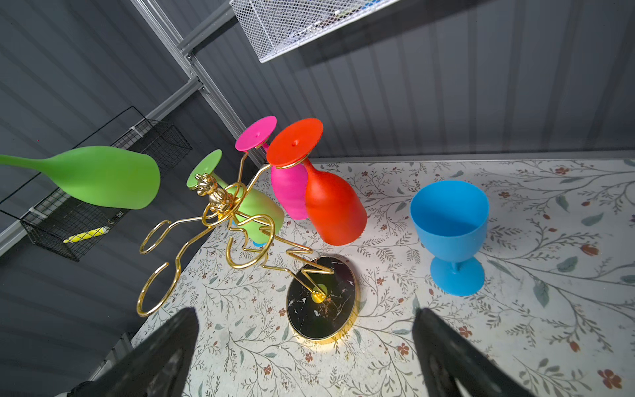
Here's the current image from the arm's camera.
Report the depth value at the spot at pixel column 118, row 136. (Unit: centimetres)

64.9 cm

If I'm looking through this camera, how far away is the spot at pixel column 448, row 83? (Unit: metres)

0.441 m

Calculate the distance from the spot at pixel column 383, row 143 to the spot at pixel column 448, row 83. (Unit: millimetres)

216 mm

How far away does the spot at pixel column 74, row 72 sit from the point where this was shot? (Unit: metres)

0.574 m

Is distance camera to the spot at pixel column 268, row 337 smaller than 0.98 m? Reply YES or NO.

YES

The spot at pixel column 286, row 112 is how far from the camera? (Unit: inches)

29.0 in

